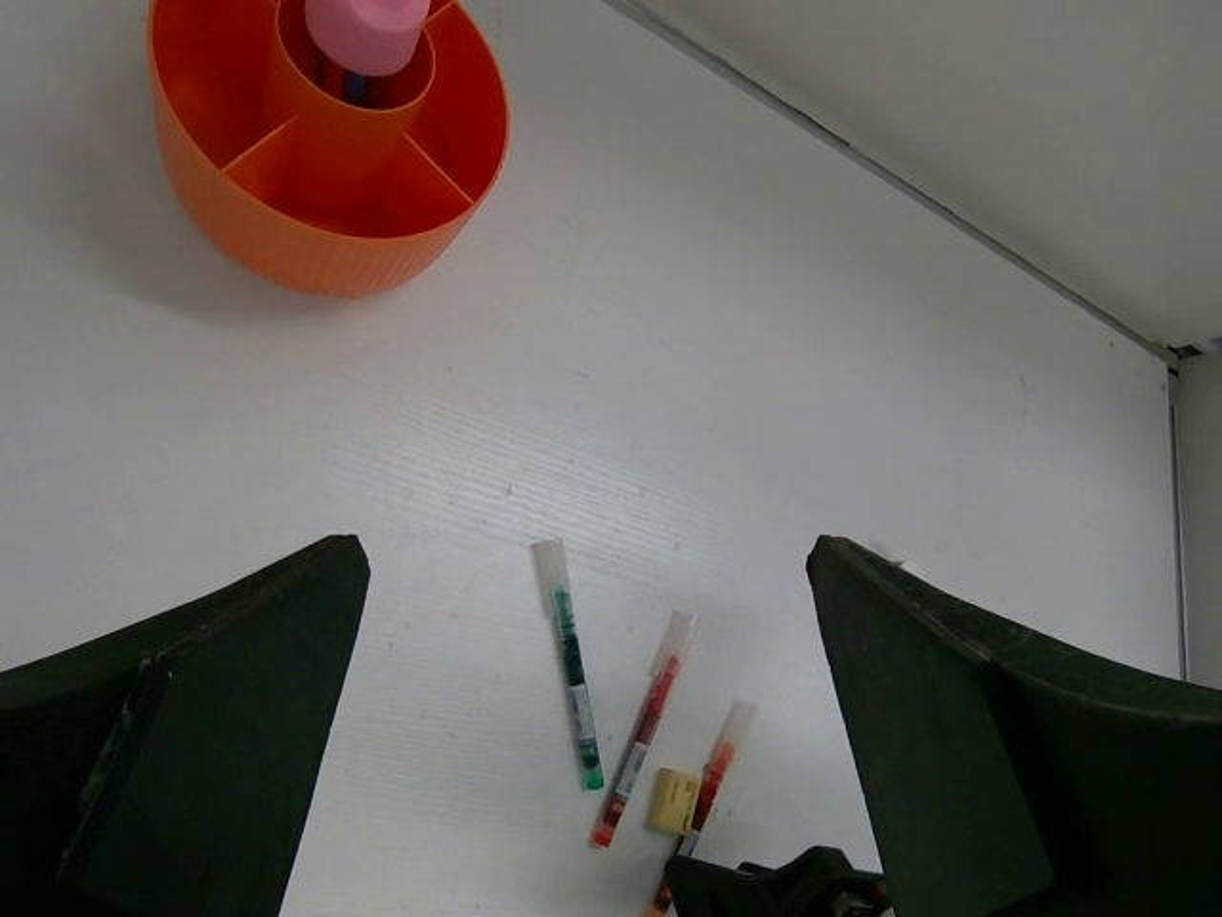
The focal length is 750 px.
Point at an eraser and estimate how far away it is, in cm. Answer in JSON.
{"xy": [676, 791], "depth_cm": 43.0}
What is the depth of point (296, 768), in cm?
11.9
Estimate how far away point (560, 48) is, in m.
0.493
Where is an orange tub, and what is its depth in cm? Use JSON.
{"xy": [337, 199], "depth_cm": 35.9}
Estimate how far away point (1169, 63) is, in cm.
51.8
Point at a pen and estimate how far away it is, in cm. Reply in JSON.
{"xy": [680, 629], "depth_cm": 46.2}
